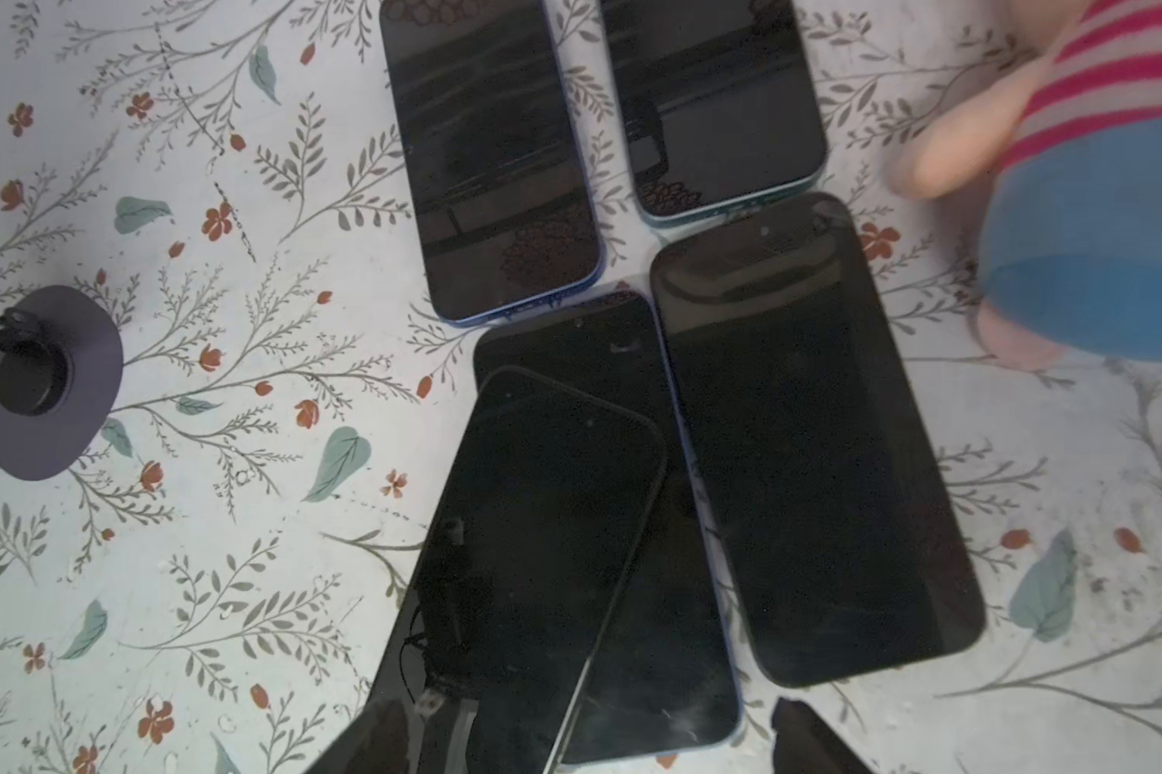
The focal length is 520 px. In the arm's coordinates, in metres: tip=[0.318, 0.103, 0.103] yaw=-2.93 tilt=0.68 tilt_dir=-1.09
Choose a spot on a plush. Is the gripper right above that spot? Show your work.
Plush: at (1153, 144)
Going straight down, the gripper lands at: (637, 640)
Error right in the image ≈ 0.124 m
Error up in the image ≈ 0.111 m
Image right, in the arm's axes = (cos(yaw), sin(yaw)) = (cos(-2.93), sin(-2.93)) = (-0.978, -0.210)
Image up, in the arm's axes = (-sin(yaw), cos(yaw)) = (0.210, -0.978)
Move = error right * image right + error up * image up = 0.124 * (-0.978, -0.210) + 0.111 * (0.210, -0.978) = (-0.098, -0.135) m
Goal = tip + move = (0.318, 0.103) + (-0.098, -0.135) = (0.220, -0.032) m
Distance to move = sqrt((-0.098)^2 + (-0.135)^2) = 0.167 m
Lined up (within 0.02 m)? 0.167 >= 0.02, so no
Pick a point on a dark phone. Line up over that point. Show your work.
Dark phone: at (561, 462)
Going straight down, the gripper lands at: (637, 640)
Error right in the image ≈ -0.025 m
Error up in the image ≈ 0.058 m
Image right, in the arm's axes = (cos(yaw), sin(yaw)) = (cos(-2.93), sin(-2.93)) = (-0.978, -0.210)
Image up, in the arm's axes = (-sin(yaw), cos(yaw)) = (0.210, -0.978)
Move = error right * image right + error up * image up = -0.025 * (-0.978, -0.210) + 0.058 * (0.210, -0.978) = (0.037, -0.051) m
Goal = tip + move = (0.318, 0.103) + (0.037, -0.051) = (0.355, 0.052) m
Distance to move = sqrt(0.037^2 + (-0.051)^2) = 0.063 m
Lined up before the move (within 0.02 m)? 0.063 >= 0.02, so no
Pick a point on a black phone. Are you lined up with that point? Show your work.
Black phone: at (726, 134)
Going straight down, the gripper lands at: (637, 640)
Error right in the image ≈ 0.037 m
Error up in the image ≈ 0.169 m
Image right, in the arm's axes = (cos(yaw), sin(yaw)) = (cos(-2.93), sin(-2.93)) = (-0.978, -0.210)
Image up, in the arm's axes = (-sin(yaw), cos(yaw)) = (0.210, -0.978)
Move = error right * image right + error up * image up = 0.037 * (-0.978, -0.210) + 0.169 * (0.210, -0.978) = (-0.001, -0.173) m
Goal = tip + move = (0.318, 0.103) + (-0.001, -0.173) = (0.317, -0.070) m
Distance to move = sqrt((-0.001)^2 + (-0.173)^2) = 0.173 m
Lined up (within 0.02 m)? 0.173 >= 0.02, so no
